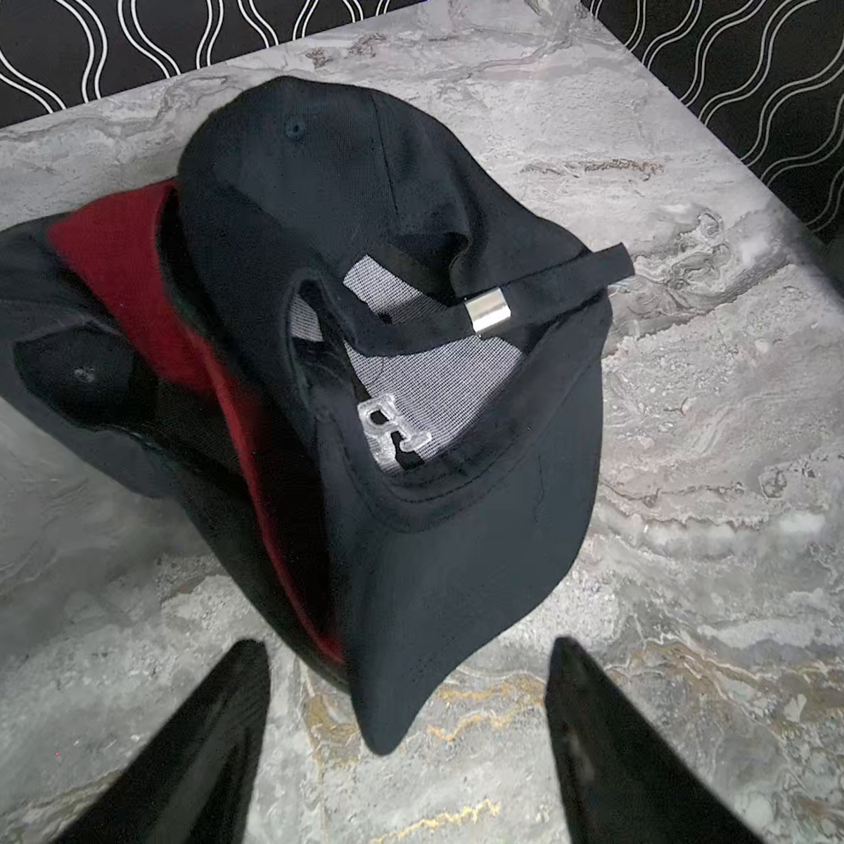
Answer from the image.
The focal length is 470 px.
Input: How far forward of the tool tip is the silver buckle at pixel (490, 316), along the tool axis?
[1] 24.5 centimetres
[2] 15.4 centimetres
Output: [2]
Input: In the wrist-mounted camera's picture, how far above or below the tool's aim does the silver buckle at pixel (490, 316) appear, in cm?
Output: Up 2.0 centimetres
Input: Gripper needs to go left or right to reach the silver buckle at pixel (490, 316)?
[1] right
[2] left
Output: [1]
